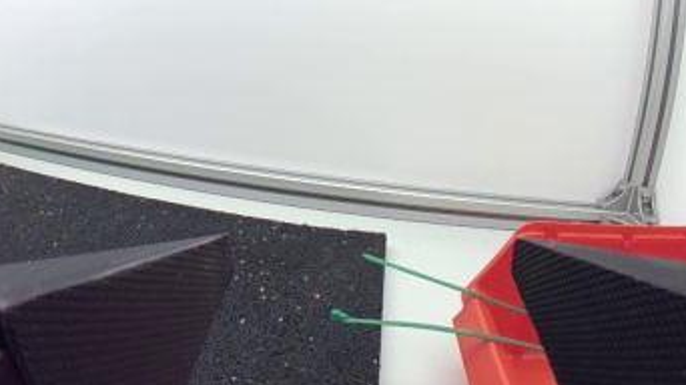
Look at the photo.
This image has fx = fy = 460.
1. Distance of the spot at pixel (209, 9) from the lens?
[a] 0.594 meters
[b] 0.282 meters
[a]
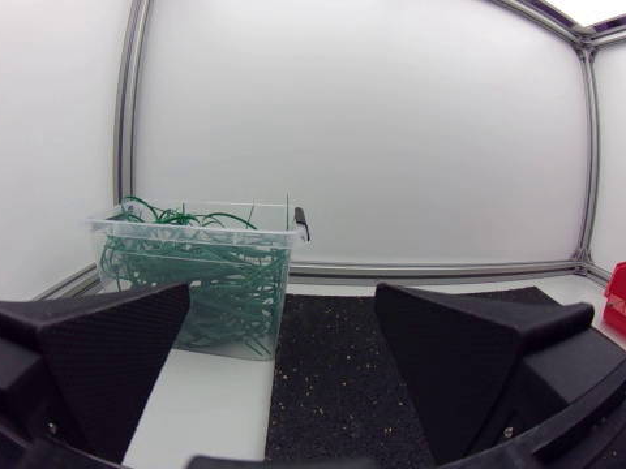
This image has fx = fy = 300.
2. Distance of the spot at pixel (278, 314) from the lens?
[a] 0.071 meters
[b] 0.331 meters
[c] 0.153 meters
[b]
